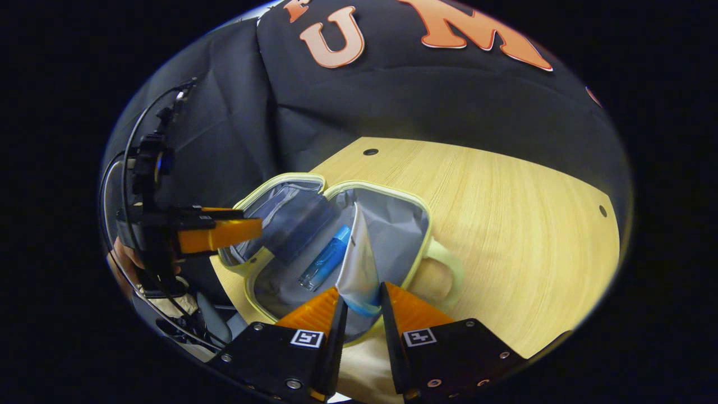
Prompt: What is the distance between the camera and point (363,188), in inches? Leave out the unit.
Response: 13.6

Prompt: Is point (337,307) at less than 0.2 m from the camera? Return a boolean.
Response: true

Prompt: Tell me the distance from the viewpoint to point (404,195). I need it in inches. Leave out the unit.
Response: 11.7

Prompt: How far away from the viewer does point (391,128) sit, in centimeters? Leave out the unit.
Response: 58.6

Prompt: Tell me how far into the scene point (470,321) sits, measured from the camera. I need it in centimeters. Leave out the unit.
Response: 6.4

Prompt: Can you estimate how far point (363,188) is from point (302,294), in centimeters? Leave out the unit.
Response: 24.1

